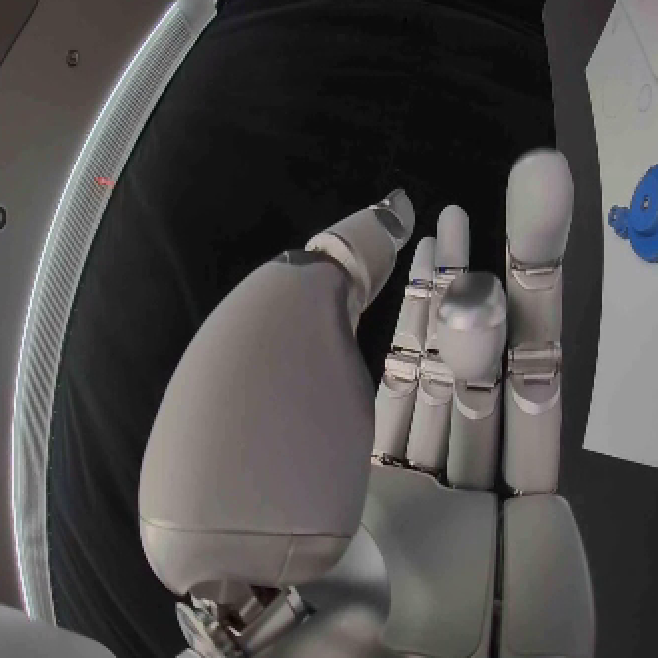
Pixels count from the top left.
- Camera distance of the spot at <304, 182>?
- 0.633m
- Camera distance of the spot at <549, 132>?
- 0.458m
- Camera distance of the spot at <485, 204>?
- 0.490m
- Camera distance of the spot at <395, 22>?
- 0.623m
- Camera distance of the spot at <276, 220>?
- 0.644m
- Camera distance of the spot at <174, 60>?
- 1.081m
